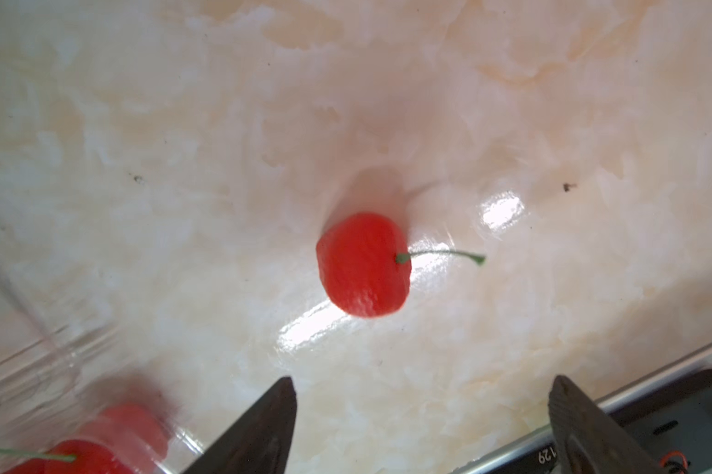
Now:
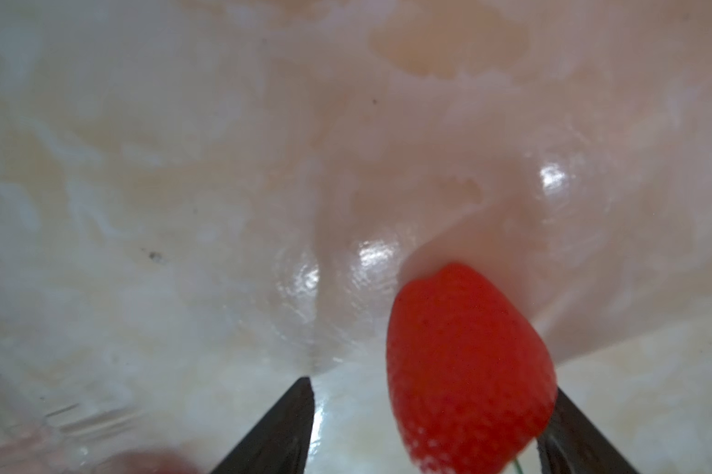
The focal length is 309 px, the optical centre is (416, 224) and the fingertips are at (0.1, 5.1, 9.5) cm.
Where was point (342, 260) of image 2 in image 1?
[262, 169]
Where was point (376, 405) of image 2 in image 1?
[300, 297]
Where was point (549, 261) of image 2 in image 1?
[391, 159]
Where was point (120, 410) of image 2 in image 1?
[100, 329]
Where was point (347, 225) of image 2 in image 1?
[262, 143]
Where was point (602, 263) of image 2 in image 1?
[423, 158]
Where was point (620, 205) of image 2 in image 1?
[420, 117]
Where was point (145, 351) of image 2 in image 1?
[125, 264]
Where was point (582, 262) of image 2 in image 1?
[412, 158]
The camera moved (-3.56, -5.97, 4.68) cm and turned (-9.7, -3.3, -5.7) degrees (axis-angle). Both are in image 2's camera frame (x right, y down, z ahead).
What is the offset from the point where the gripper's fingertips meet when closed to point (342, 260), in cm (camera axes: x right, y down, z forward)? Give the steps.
Same point in image 1: (262, 169)
Lens distortion: small
With the camera's turn undone = (262, 169) rotated by (9.7, 3.3, 5.7) degrees = (286, 100)
Disparity in y = 100 - 260 = -160 px
Pixels from centre = 100 - 224 = -124 px
Depth = (focal length * move down - pixels from centre * move ahead) / disparity = (309 * (-5.97) - (-124) * 4.68) / (-160) = (-1844.73 - (-580.32)) / (-160) = -1264.41 / (-160) = 7.9 cm
Right of the camera = (x - centre x) * depth / focal length = (342 - 416) * 7.9 / 309 = -1.9 cm
Down from the camera = (y - centre y) * depth / focal length = (260 - 224) * 7.9 / 309 = 0.9 cm
Offset = (right, down, depth) - fingertips = (-1.9, 0.9, 7.9) - (0.1, 5.1, 9.5) = (-2.0, -4.2, -1.6) cm
Between the fingers? no
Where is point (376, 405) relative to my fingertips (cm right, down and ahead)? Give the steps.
Same point in image 1: (300, 297)
Lens distortion: small
With the camera's turn undone = (300, 297) rotated by (9.7, 3.3, 5.7) degrees = (318, 232)
Disparity in y = 232 - 405 = -173 px
Pixels from centre = 232 - 224 = 8 px
Depth = (focal length * move down - pixels from centre * move ahead) / disparity = (309 * (-5.97) - 8 * 4.68) / (-173) = (-1844.73 - 37.44) / (-173) = -1882.17 / (-173) = 10.9 cm
Right of the camera ≈ -1.4 cm
Down from the camera ≈ 6.0 cm
Offset = (right, down, depth) - fingertips = (-1.4, 6.0, 10.9) - (0.1, 5.1, 9.5) = (-1.5, 0.9, 1.4) cm
Between the fingers? maybe
